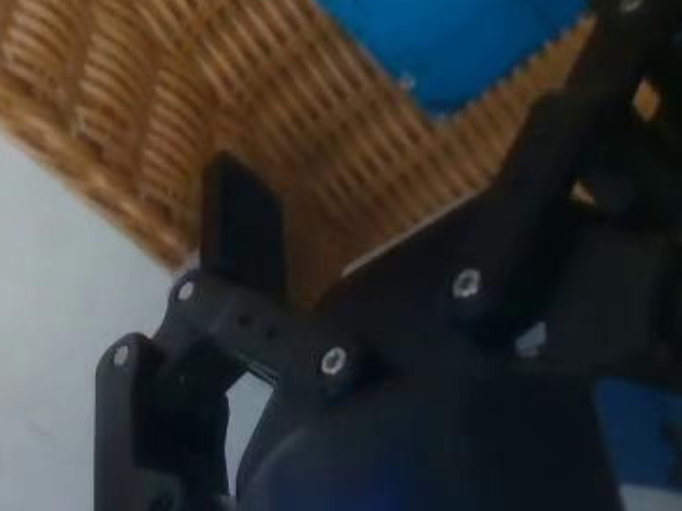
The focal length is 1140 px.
Which has the lower depth value, the spot at pixel 15,70 or the spot at pixel 409,199?
the spot at pixel 15,70
Need the farther of the spot at pixel 42,156 and the spot at pixel 448,133 from the camera.
the spot at pixel 448,133
Quick one: depth of the spot at pixel 34,448? In cm, please.
43.3 centimeters
